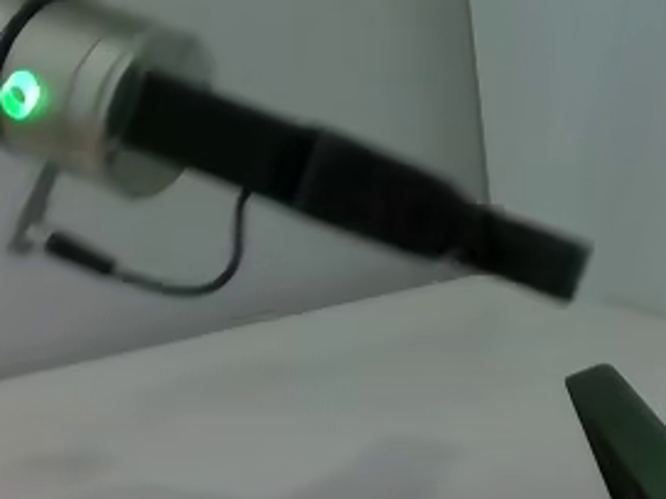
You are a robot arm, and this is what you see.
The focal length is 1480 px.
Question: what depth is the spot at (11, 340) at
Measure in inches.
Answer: Approx. 33.8 inches

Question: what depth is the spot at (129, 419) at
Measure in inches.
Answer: Approx. 29.8 inches

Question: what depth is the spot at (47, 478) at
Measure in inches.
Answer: Approx. 27.0 inches

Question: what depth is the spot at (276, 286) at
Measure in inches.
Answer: Approx. 37.8 inches

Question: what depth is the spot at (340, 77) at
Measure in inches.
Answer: Approx. 37.7 inches

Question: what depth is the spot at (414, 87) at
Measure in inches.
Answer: Approx. 39.0 inches

